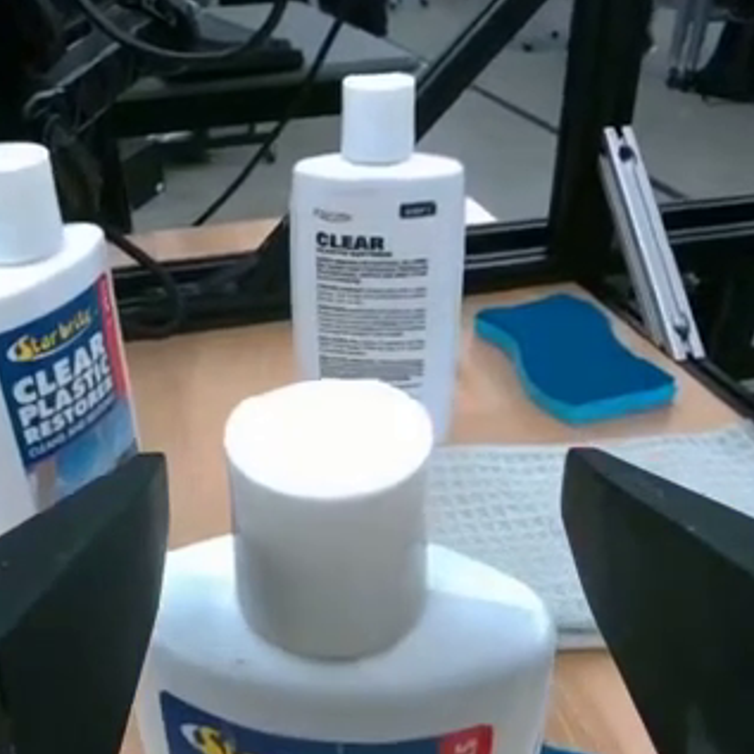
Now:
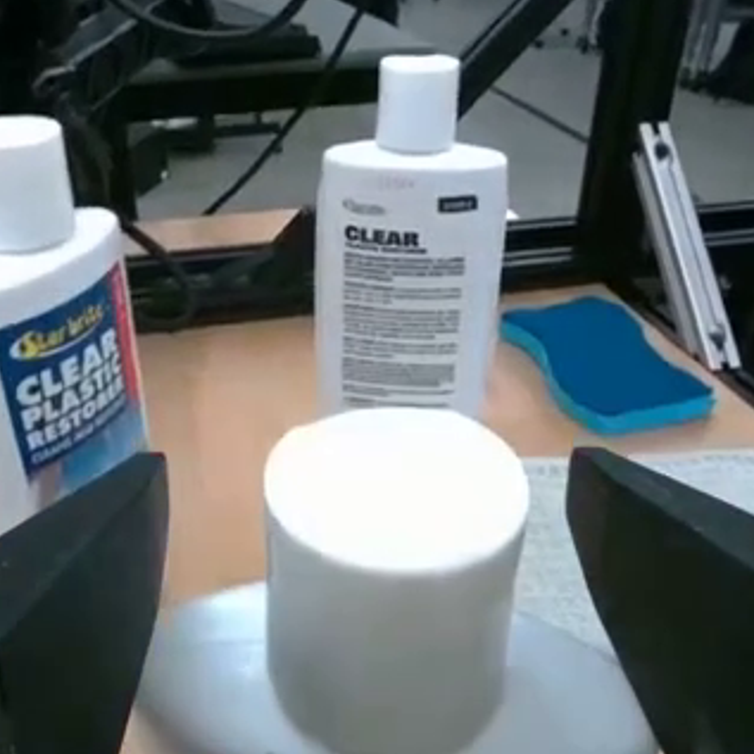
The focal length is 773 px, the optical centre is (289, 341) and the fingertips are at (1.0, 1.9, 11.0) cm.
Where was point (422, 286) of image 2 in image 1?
[389, 287]
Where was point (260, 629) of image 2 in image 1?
[229, 564]
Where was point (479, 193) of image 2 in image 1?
[437, 199]
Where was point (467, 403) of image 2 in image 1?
[435, 395]
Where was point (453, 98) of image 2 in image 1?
[410, 113]
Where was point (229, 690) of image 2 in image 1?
[204, 613]
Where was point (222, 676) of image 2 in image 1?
[199, 603]
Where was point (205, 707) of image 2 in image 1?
[185, 628]
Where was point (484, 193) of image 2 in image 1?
[442, 199]
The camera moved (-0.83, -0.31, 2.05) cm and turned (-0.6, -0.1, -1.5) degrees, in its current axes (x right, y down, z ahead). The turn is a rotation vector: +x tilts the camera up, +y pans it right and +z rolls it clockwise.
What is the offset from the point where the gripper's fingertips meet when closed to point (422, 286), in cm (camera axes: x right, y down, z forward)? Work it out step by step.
In image 1: (389, 287)
Lens distortion: small
Without the rotation = (389, 287) rotated by (0.6, 0.1, 1.5) degrees = (392, 282)
Shift in x = 392 - 422 = -30 px
Pixels from centre = 392 - 289 = 103 px
Depth = (focal length × move right - pixels from centre × move ahead) / shift = (773 × (-0.83) - 103 × 2.05) / (-30) = (-641.59 - 211.15) / (-30) = -852.74 / (-30) = 28.4 cm
Right of the camera = (x - centre x) × depth / focal length = (422 - 289) × 28.4 / 773 = 4.9 cm
Down from the camera = (y - centre y) × depth / focal length = (286 - 341) × 28.4 / 773 = -2.0 cm
Offset = (right, down, depth) - fingertips = (4.9, -2.0, 28.4) - (1.0, 1.9, 11.0) = (3.9, -3.9, 17.4) cm
Between the fingers? no
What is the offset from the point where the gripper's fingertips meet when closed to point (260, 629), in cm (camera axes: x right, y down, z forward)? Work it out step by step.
In image 1: (229, 564)
Lens distortion: small
Without the rotation = (229, 564) rotated by (0.6, 0.1, 1.5) degrees = (225, 554)
Shift in y = 554 - 629 = -75 px
Pixels from centre = 554 - 341 = 213 px
Depth = (focal length × move down - pixels from centre × move ahead) / shift = (773 × (-0.31) - 213 × 2.05) / (-75) = (-239.63 - 436.65) / (-75) = -676.28 / (-75) = 9.0 cm
Right of the camera = (x - centre x) × depth / focal length = (260 - 289) × 9.0 / 773 = -0.3 cm
Down from the camera = (y - centre y) × depth / focal length = (629 - 341) × 9.0 / 773 = 3.4 cm
Offset = (right, down, depth) - fingertips = (-0.3, 3.4, 9.0) - (1.0, 1.9, 11.0) = (-1.3, 1.5, -2.0) cm
Between the fingers? yes
